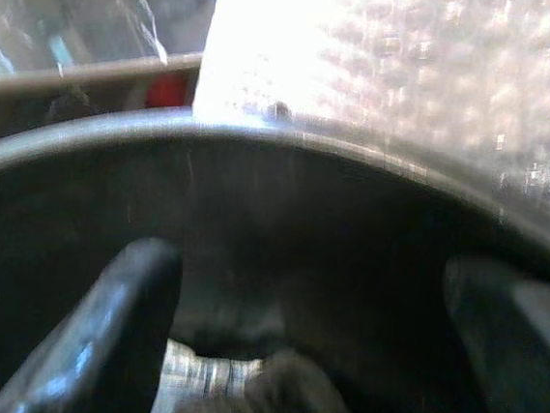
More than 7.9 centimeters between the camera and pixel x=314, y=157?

yes

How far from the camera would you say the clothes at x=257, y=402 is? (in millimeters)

It's about 193 millimeters away.

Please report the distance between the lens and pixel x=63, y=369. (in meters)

0.057 meters or so.

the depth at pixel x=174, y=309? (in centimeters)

Maybe 9.2 centimeters.

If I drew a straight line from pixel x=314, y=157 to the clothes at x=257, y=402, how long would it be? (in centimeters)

My estimate is 13.6 centimeters.

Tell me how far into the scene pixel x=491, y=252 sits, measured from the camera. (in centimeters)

Approximately 9.8 centimeters.

